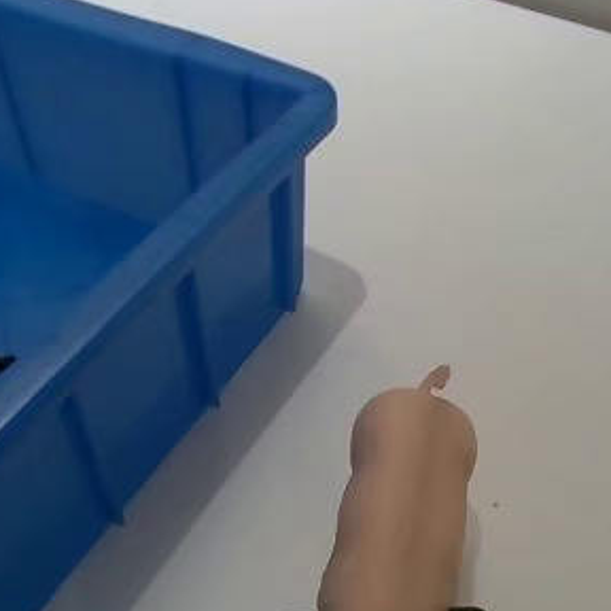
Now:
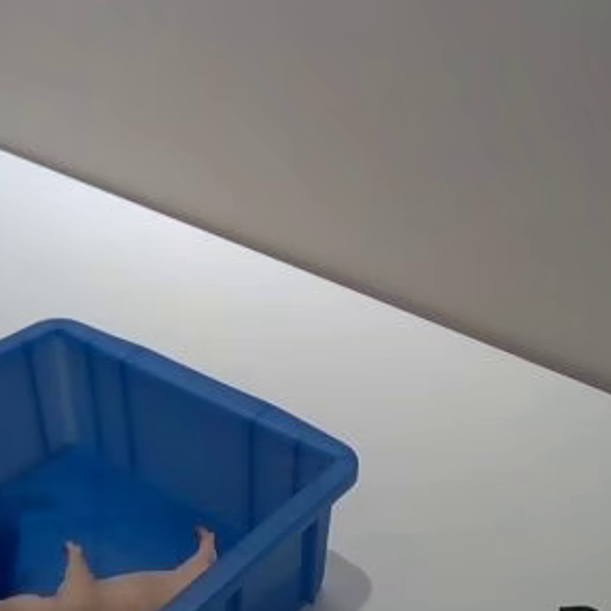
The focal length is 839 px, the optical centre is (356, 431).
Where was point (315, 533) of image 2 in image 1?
[287, 204]
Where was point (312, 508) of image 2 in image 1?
[279, 157]
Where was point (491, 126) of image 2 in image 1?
out of view
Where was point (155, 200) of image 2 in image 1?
out of view
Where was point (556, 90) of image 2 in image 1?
out of view
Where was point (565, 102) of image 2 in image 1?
out of view
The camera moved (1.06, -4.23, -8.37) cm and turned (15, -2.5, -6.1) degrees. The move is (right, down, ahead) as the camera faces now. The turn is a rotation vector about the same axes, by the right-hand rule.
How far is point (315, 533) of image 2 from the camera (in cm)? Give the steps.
Match in image 1: (287, 204)
Lens distortion: small
Without the rotation = (287, 204) rotated by (-15, 2.5, 6.1) degrees = (338, 425)
Disparity in y = 425 - 533 = -108 px
Pixels from centre = 425 - 431 = -6 px
Depth = (focal length * move down - pixels from centre * move ahead) / disparity = (839 * (-4.23) - (-6) * (-8.37)) / (-108) = (-3548.97 - 50.22) / (-108) = -3599.19 / (-108) = 33.3 cm
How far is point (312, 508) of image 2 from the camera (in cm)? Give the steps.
Match in image 1: (279, 157)
Lens distortion: small
Without the rotation = (279, 157) rotated by (-15, 2.5, 6.1) degrees = (335, 381)
Disparity in y = 381 - 508 = -127 px
Pixels from centre = 381 - 431 = -50 px
Depth = (focal length * move down - pixels from centre * move ahead) / disparity = (839 * (-4.23) - (-50) * (-8.37)) / (-127) = (-3548.97 - 418.5) / (-127) = -3967.47 / (-127) = 31.2 cm
